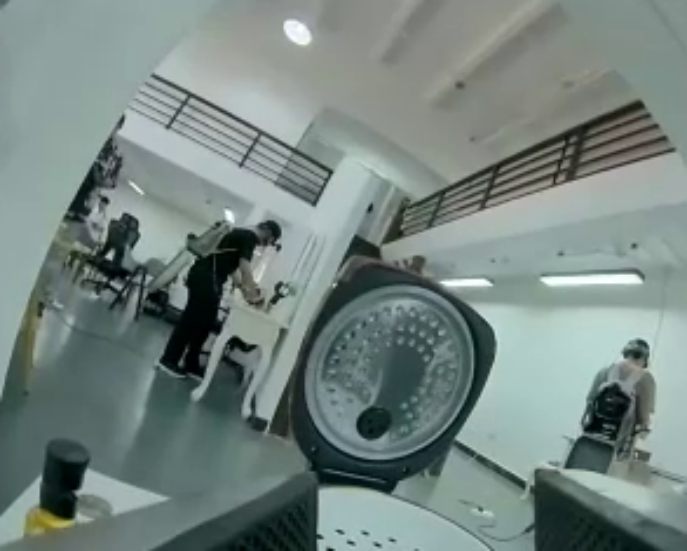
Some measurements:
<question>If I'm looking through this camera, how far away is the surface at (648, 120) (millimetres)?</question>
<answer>2220 mm</answer>
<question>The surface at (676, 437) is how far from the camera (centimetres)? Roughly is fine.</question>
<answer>181 cm</answer>
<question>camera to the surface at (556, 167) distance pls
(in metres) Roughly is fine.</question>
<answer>3.15 m</answer>
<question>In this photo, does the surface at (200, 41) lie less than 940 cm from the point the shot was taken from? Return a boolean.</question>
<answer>True</answer>
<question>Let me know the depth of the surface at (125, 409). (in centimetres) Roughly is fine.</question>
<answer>192 cm</answer>
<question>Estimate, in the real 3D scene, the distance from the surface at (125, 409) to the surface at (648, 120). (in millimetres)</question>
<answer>4423 mm</answer>
